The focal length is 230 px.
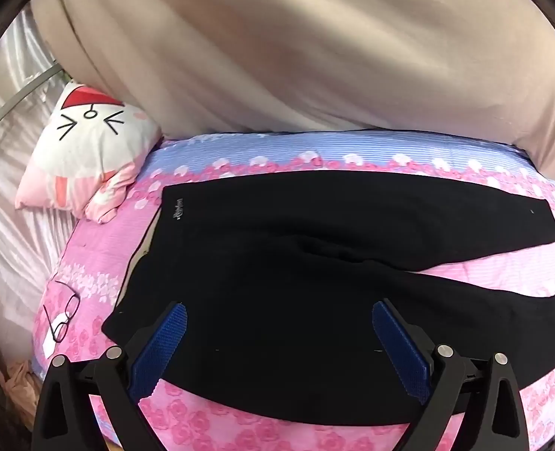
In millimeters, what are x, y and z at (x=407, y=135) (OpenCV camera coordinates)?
(289, -206, 432)

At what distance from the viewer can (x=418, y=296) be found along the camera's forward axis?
237 mm

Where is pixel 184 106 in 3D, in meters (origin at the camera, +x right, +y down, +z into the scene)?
(-0.225, -0.290, 0.475)

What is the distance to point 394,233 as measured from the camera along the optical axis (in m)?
0.298

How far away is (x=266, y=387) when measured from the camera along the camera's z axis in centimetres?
21.0

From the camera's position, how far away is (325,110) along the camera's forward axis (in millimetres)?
416

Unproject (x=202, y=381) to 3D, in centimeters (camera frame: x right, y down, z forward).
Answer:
(-9.1, 18.5, 22.1)

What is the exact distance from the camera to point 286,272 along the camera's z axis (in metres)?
0.287

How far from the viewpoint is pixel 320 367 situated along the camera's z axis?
21.4 cm

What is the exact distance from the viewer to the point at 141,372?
0.059m

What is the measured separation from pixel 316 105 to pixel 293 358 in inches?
16.90

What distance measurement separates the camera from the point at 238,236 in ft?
1.109

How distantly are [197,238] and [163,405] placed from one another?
25.9 cm

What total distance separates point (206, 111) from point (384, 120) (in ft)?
1.299

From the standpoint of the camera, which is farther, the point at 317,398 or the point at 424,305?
the point at 424,305

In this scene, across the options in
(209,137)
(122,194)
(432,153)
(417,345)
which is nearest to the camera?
(417,345)

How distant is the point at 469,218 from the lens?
28.6 cm

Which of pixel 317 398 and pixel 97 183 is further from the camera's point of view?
pixel 97 183

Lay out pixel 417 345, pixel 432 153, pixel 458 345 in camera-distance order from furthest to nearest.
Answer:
pixel 432 153
pixel 458 345
pixel 417 345

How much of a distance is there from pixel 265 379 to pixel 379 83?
45.0 cm

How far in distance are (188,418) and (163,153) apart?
0.617 metres

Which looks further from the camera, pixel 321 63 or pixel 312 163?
pixel 312 163

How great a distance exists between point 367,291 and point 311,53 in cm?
34.9
